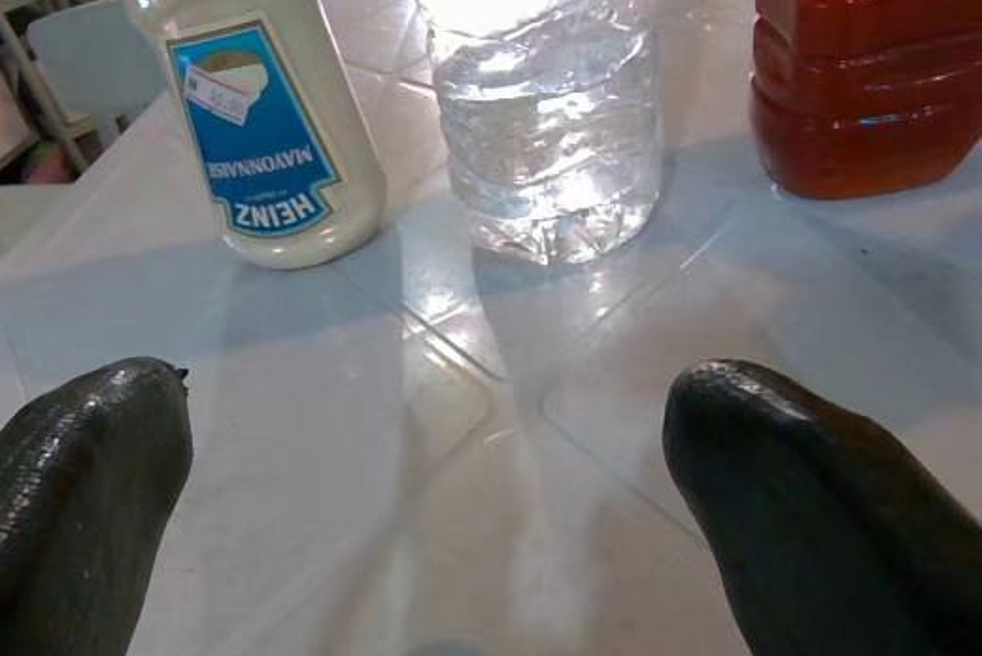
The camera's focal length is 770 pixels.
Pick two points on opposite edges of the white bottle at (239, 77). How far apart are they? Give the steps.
Real size ≈ 5.0 cm
Edges: (176, 97), (337, 49)
Size in pixels = √((337 - 176)² + (97 - 49)²) = 168 px
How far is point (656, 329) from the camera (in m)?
0.20
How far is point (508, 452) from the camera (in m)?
0.18
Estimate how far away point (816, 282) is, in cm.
20.1
